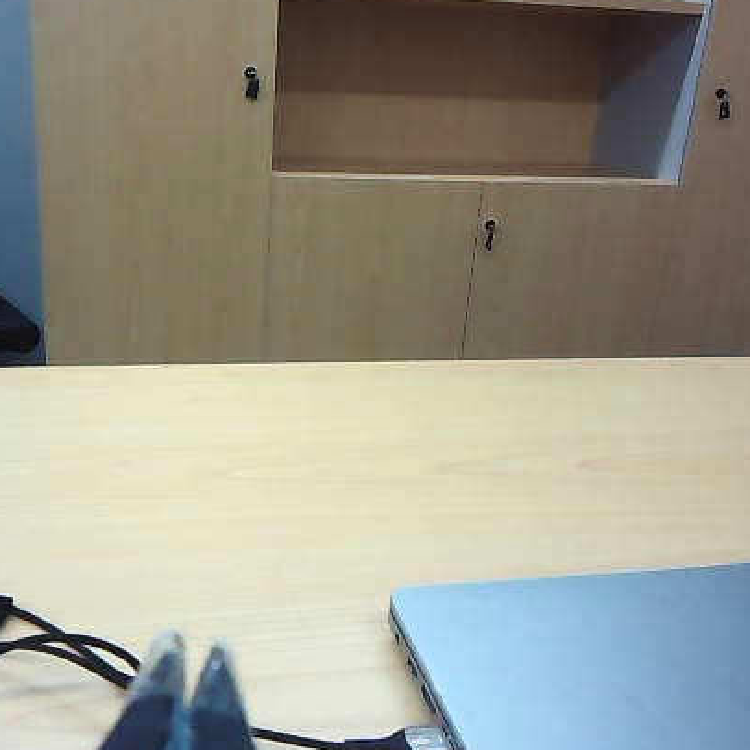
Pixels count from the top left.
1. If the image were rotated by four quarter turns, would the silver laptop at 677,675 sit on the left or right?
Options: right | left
right
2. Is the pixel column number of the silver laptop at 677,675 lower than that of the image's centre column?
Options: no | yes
no
